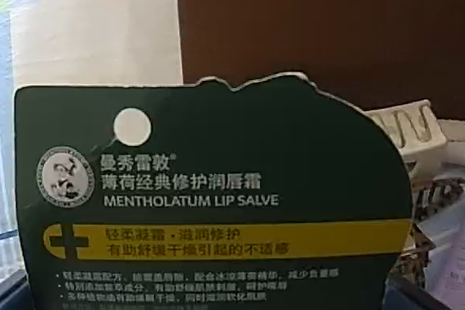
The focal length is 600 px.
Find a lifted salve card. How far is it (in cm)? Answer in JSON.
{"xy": [209, 241], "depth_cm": 11.7}
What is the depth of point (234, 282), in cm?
12.0
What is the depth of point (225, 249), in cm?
11.8
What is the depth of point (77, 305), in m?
0.123
